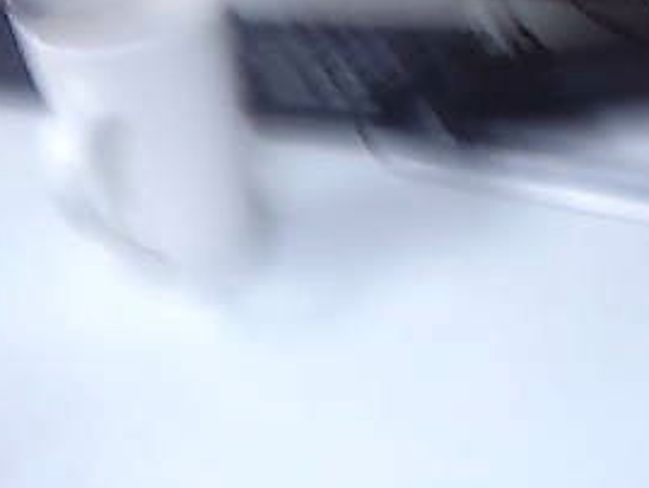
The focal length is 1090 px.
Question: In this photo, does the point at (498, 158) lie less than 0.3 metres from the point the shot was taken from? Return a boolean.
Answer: false

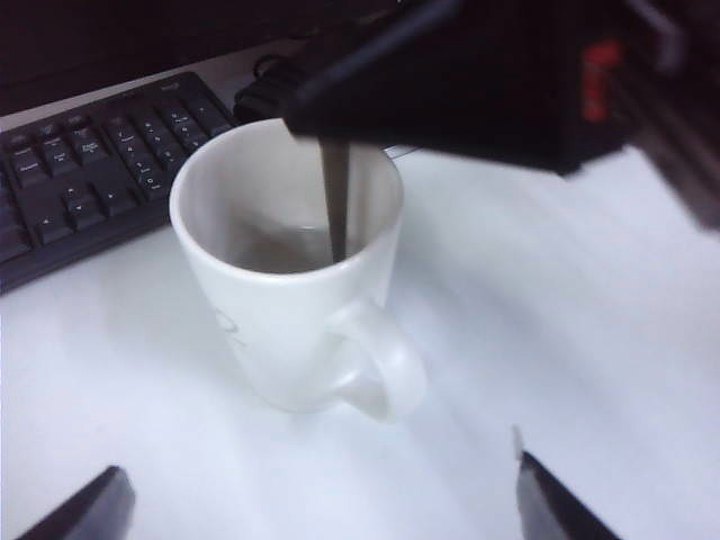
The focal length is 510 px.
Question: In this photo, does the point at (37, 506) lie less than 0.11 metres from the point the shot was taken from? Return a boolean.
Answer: false

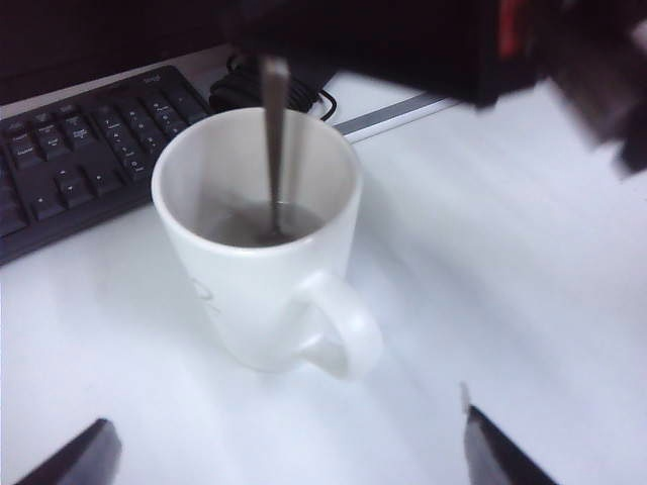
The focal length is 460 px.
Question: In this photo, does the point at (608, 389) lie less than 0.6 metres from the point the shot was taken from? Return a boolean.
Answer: true

